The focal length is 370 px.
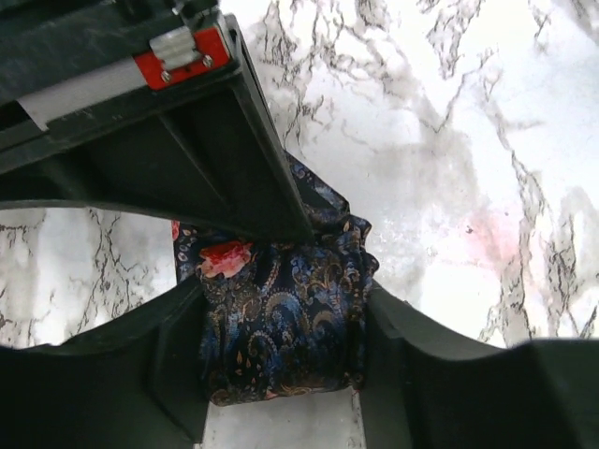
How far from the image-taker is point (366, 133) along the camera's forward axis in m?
0.181

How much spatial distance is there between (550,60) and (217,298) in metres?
0.214

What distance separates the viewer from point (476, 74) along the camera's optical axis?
0.192 metres

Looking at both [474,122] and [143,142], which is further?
[474,122]

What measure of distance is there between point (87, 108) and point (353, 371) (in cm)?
10.7

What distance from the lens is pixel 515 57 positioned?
196 mm

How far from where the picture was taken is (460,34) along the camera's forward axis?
19.7cm

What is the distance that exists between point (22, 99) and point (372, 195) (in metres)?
0.134

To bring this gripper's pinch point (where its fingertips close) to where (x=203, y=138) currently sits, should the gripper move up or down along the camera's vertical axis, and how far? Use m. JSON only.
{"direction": "up", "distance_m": 0.046}

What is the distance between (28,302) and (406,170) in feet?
0.591

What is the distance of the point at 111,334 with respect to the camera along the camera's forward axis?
0.074 m

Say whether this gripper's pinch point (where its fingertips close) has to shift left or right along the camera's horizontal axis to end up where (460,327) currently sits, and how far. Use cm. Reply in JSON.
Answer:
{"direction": "right", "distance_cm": 7.7}

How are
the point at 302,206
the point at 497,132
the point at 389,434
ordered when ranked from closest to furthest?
the point at 389,434 < the point at 302,206 < the point at 497,132

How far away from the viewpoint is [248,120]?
0.101 metres

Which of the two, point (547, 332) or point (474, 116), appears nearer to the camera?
point (547, 332)

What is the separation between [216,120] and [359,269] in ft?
0.222

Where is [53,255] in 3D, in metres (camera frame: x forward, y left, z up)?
(0.160, 0.110, -0.012)

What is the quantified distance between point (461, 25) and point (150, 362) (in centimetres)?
22.2

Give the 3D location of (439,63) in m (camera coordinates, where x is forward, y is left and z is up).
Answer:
(0.192, -0.073, 0.088)

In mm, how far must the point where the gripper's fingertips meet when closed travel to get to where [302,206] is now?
31

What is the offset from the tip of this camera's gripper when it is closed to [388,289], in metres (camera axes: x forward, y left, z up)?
(0.016, -0.045, -0.009)

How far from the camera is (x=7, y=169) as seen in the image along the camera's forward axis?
0.097 m

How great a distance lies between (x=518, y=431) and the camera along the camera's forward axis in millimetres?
33

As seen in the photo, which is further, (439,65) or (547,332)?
(439,65)

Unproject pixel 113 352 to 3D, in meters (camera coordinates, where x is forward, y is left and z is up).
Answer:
(0.057, 0.030, -0.019)

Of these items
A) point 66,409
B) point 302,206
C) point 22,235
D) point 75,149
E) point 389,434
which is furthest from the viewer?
point 22,235

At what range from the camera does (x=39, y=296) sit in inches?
6.16
